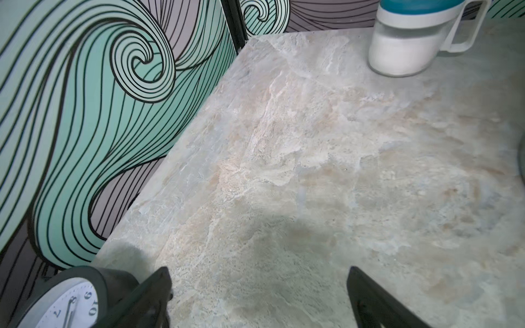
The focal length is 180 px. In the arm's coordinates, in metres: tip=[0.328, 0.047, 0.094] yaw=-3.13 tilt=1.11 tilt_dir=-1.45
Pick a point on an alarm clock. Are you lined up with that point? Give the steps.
Alarm clock: at (90, 296)
Spot straight below the gripper: (279, 291)
Offset right in the picture ≈ -0.168 m
Offset up in the picture ≈ -0.001 m
Picture right, in the arm's axes = (cos(yaw), sin(yaw)) = (cos(-3.13), sin(-3.13)) = (-1.000, -0.012)
Picture up, in the arm's axes = (-sin(yaw), cos(yaw)) = (0.012, -1.000)
Move = offset right × picture right + offset up × picture up = -0.168 × (-1.000, -0.012) + (-0.001) × (0.012, -1.000) = (0.168, 0.003) m
Target = tip + move = (0.328, 0.047) + (0.168, 0.003) = (0.496, 0.050) m
Length of the move = √(0.168² + 0.003²) = 0.168 m
Lined up (within 0.02 m)? 0.168 ≥ 0.02, so no
